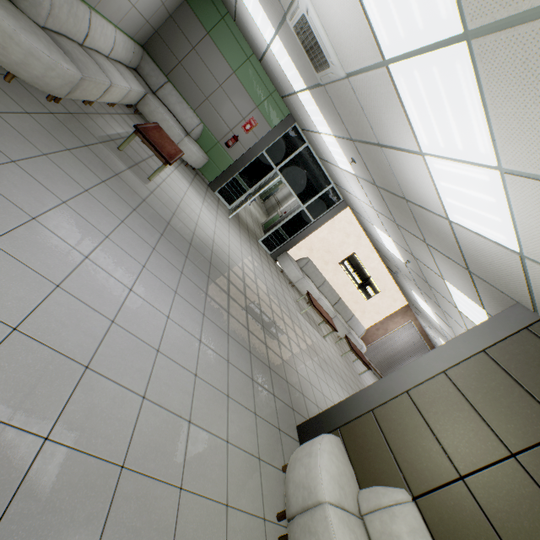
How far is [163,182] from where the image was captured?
5477 mm

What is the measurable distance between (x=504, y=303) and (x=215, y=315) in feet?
12.9

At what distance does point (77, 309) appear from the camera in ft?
7.09

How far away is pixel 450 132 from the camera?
2.36m

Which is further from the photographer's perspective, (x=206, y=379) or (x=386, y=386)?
(x=386, y=386)

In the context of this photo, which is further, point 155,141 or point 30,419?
point 155,141

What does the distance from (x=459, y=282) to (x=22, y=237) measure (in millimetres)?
5727

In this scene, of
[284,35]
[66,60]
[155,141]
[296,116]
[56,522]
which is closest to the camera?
[56,522]

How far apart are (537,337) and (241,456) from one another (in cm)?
338

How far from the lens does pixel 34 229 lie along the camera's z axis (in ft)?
7.46

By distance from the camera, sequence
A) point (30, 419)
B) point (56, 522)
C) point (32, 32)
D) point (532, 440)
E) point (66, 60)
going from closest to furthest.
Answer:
point (56, 522)
point (30, 419)
point (532, 440)
point (32, 32)
point (66, 60)

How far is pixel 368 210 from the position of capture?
715cm

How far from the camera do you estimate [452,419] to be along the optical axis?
290cm

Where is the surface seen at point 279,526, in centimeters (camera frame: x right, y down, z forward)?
(9, 241, 254)

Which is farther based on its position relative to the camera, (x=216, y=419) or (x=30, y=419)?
(x=216, y=419)

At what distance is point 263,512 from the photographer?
2.48 metres

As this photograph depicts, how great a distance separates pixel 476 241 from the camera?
3.19m

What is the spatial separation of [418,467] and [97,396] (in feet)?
10.2

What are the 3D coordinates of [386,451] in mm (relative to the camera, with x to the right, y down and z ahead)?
(1329, 2068, 3070)

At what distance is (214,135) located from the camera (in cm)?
798

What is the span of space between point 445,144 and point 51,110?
4816 millimetres

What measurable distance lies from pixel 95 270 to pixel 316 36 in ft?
12.0

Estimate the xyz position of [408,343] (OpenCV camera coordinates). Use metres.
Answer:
(6.91, 3.67, 13.44)
